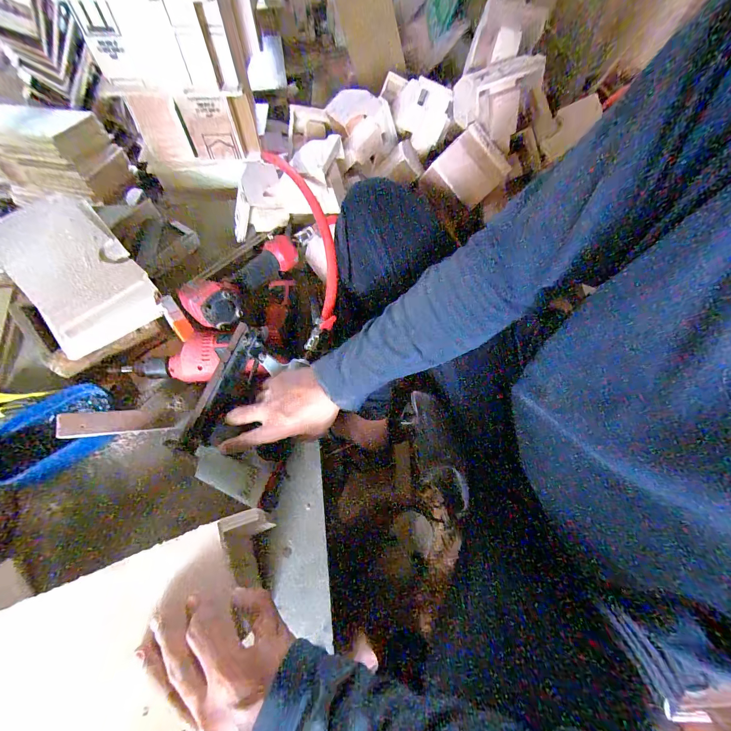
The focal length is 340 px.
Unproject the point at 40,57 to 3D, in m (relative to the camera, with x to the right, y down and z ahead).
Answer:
(-0.816, -0.773, 0.844)

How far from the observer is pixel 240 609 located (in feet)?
0.898

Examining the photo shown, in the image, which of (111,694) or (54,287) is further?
(54,287)

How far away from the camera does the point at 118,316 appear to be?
0.463 metres

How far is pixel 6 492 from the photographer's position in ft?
1.330

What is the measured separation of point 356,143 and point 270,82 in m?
0.967

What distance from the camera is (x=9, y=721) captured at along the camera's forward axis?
24.9 cm

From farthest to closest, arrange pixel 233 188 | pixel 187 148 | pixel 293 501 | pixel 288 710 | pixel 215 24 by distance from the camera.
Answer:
pixel 233 188
pixel 187 148
pixel 215 24
pixel 293 501
pixel 288 710

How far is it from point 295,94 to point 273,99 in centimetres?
30.0

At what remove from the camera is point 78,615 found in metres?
0.283

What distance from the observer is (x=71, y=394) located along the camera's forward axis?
461 mm

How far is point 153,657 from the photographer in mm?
254

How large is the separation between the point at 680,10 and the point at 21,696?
3.660ft

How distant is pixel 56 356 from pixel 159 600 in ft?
1.226

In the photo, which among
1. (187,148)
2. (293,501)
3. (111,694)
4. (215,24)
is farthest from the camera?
(187,148)

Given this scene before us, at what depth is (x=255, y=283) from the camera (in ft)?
1.759

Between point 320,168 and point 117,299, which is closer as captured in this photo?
point 117,299

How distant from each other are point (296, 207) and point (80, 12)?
0.437m

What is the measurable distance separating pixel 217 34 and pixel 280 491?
0.758m

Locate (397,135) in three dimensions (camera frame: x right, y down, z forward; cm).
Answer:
(6.2, -44.4, 64.9)

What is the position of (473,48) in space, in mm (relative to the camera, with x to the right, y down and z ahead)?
(203, -599, 635)

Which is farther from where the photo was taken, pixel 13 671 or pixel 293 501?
pixel 293 501

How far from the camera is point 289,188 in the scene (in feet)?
1.996
